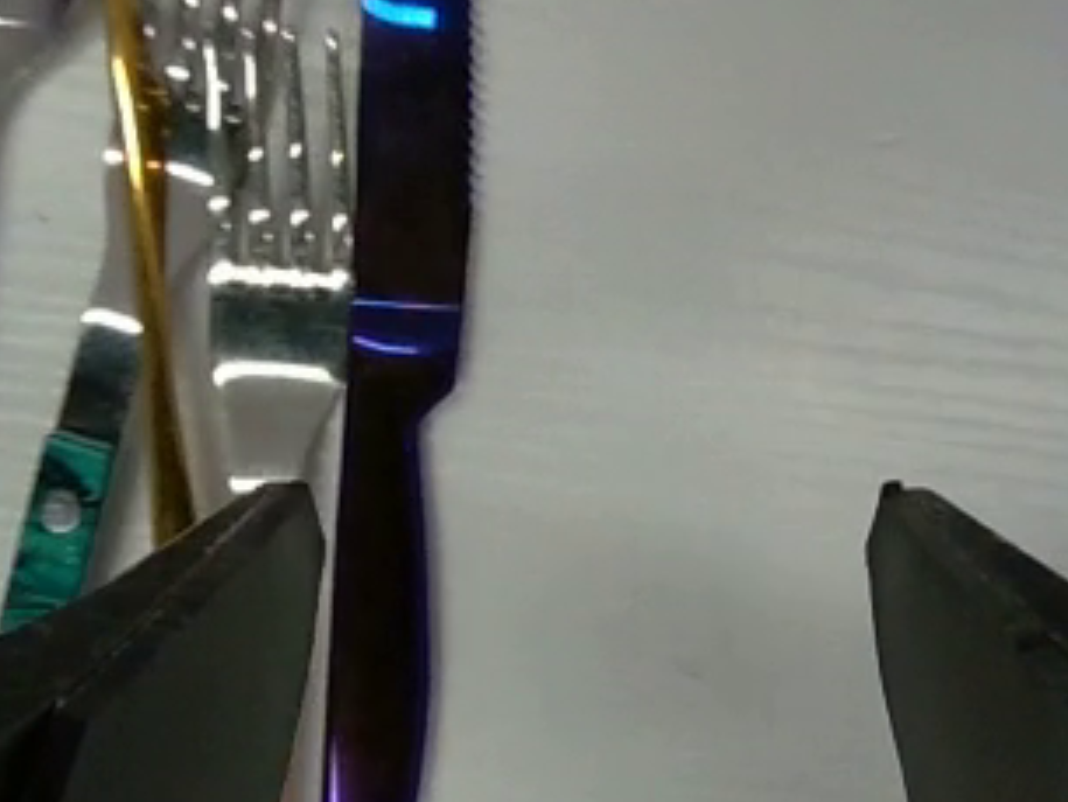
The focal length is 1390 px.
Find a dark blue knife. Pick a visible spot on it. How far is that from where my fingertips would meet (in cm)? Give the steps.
Where the fingertips would meet: pixel (586, 517), depth ~ 14.9 cm
Dark blue knife: pixel (414, 47), depth ~ 22.7 cm
Forward = object depth - fingertip depth = 22.7 - 14.9 = 7.8 cm
Right of the fingertips ~ -2.8 cm
Down from the fingertips ~ -6.6 cm
Total distance = sqrt(forward**2 + right**2 + down**2) = sqrt(7.8**2 + (-2.8)**2 + (-6.6)**2) = 10.6 cm
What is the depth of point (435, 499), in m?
0.234
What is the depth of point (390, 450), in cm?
23.2
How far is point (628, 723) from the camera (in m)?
0.237
